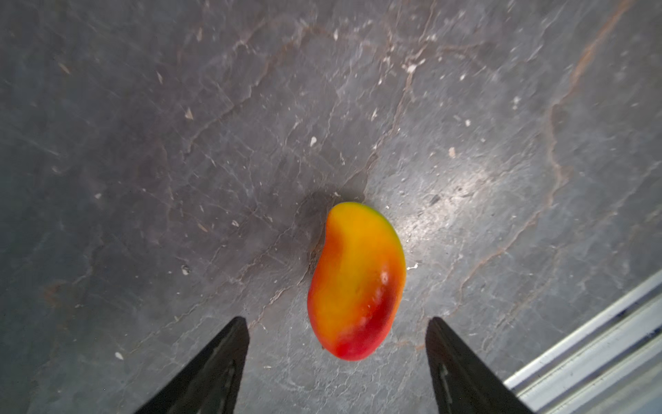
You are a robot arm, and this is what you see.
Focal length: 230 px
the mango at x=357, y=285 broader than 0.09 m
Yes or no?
No
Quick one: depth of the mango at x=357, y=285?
The mango at x=357, y=285 appears at a camera distance of 4.5 in.
